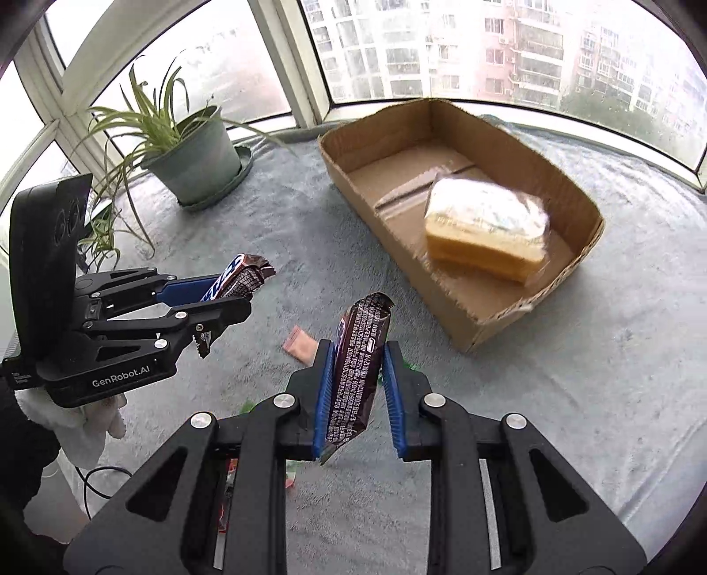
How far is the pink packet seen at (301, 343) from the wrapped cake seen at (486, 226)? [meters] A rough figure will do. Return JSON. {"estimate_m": 0.17}
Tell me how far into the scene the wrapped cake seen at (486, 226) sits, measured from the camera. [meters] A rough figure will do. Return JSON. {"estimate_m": 0.19}
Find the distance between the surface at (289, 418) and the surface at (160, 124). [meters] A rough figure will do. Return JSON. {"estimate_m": 0.41}
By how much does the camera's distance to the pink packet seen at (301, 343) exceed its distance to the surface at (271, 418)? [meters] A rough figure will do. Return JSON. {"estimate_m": 0.15}
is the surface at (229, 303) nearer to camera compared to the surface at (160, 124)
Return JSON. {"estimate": true}
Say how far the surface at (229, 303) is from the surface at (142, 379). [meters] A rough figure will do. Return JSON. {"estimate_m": 0.08}
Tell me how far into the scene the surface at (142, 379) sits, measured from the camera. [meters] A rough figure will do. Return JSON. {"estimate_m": 0.10}
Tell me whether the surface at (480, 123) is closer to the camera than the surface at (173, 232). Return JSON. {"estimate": true}
